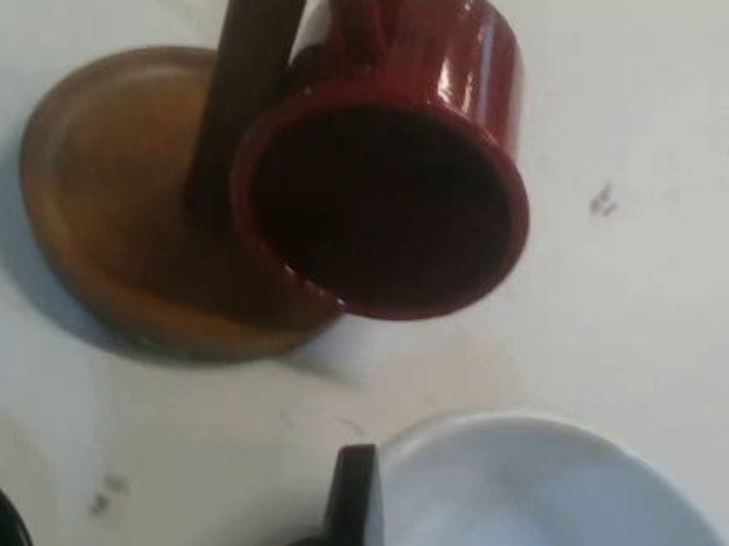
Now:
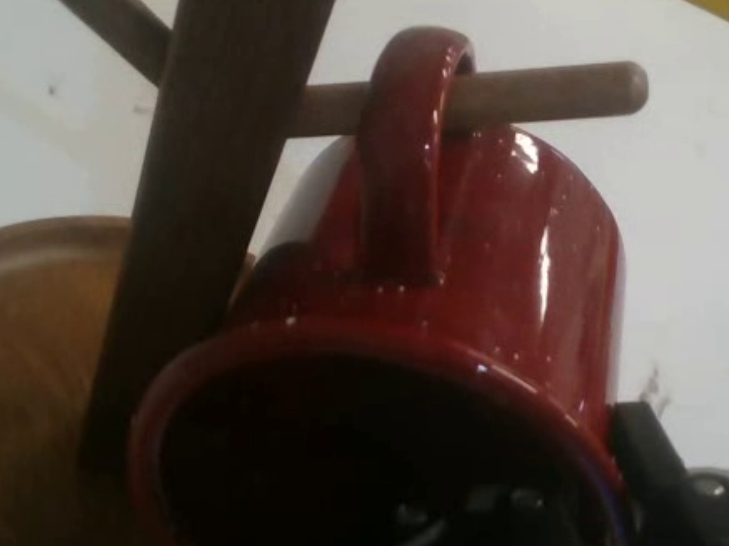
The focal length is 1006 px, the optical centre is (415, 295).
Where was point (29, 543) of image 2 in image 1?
[153, 242]
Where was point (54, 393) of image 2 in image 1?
[167, 158]
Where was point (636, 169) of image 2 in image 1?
[618, 40]
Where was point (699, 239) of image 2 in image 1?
[665, 96]
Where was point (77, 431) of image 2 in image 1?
[182, 182]
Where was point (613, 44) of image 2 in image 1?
out of view
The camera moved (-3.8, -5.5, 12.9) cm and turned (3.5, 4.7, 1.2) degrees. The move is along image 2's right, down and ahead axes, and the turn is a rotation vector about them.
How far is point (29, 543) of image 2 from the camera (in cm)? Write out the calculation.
Match in image 1: (153, 242)
Lens distortion: small
Without the rotation = (153, 242) rotated by (-3.5, -4.7, -1.2) degrees = (63, 309)
Disparity in y = 309 − 543 = -234 px
Pixels from centre = 309 − 295 = 14 px
Depth = (focal length × move down − pixels from centre × move ahead) / disparity = (1006 × (-5.5) − 14 × 12.9) / (-234) = (-5533 − 180.6) / (-234) = -5713.6 / (-234) = 24.4 cm
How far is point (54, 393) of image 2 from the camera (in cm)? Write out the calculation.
Match in image 1: (167, 158)
Lens distortion: small
Without the rotation = (167, 158) rotated by (-3.5, -4.7, -1.2) degrees = (77, 224)
Disparity in y = 224 − 393 = -169 px
Pixels from centre = 224 − 295 = -71 px
Depth = (focal length × move down − pixels from centre × move ahead) / disparity = (1006 × (-5.5) − (-71) × 12.9) / (-169) = (-5533 − (-915.9)) / (-169) = -4617.1 / (-169) = 27.3 cm
